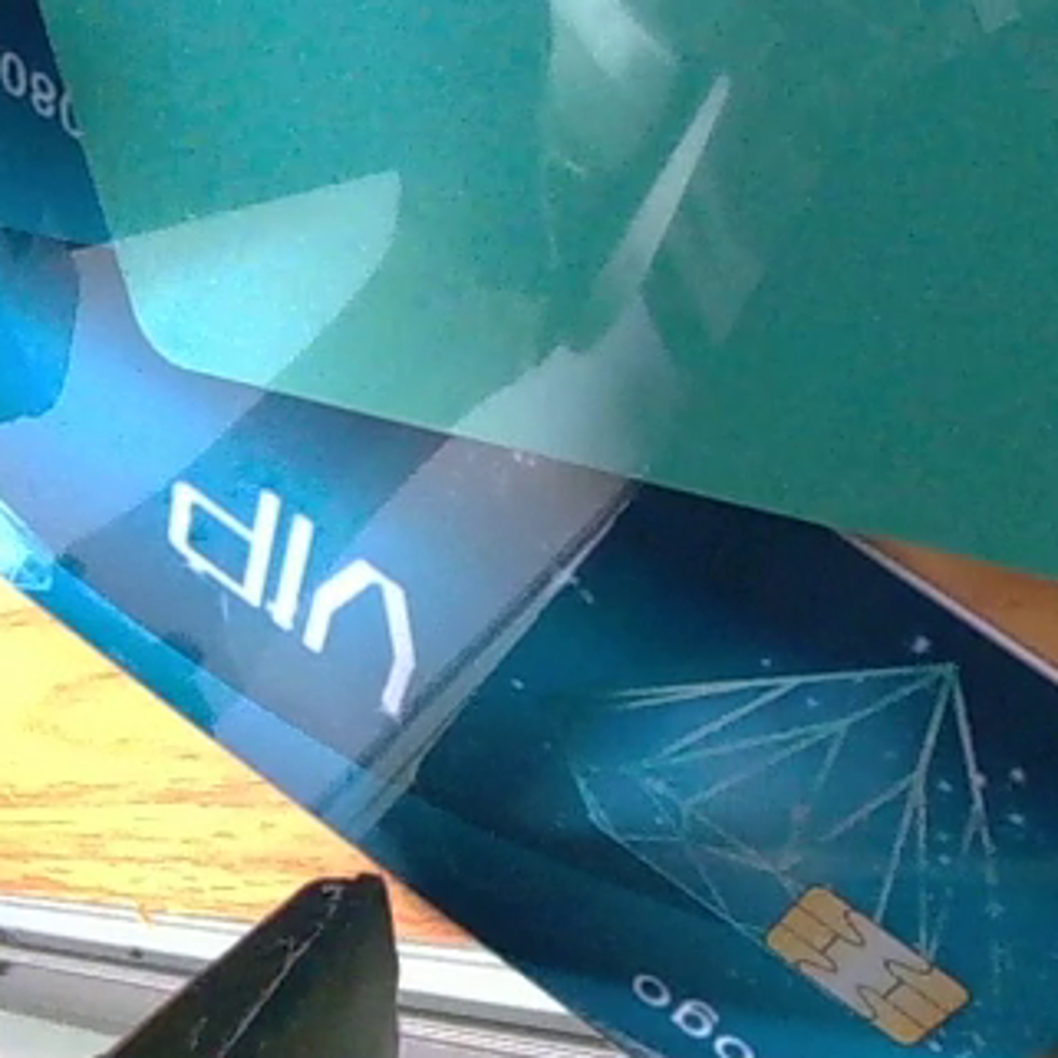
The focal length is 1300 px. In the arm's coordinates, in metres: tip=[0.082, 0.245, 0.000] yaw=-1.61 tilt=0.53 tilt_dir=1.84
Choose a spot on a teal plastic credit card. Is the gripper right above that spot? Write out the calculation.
Teal plastic credit card: pixel (766, 805)
Where the gripper would land: (681, 951)
Offset right in the image ≈ 0.008 m
Offset up in the image ≈ 0.024 m
Image right, in the arm's axes = (cos(yaw), sin(yaw)) = (cos(-1.61), sin(-1.61)) = (-0.039, -0.999)
Image up, in the arm's axes = (-sin(yaw), cos(yaw)) = (0.999, -0.039)
Move = offset right × image right + offset up × image up = 0.008 × (-0.039, -0.999) + 0.024 × (0.999, -0.039) = (0.024, -0.009) m
New position = tip + move = (0.082, 0.245) + (0.024, -0.009) = (0.106, 0.236) m
Length of the move = √(0.024² + (-0.009)²) = 0.026 m
Lined up (within 0.02 m)? 0.026 ≥ 0.02, so no
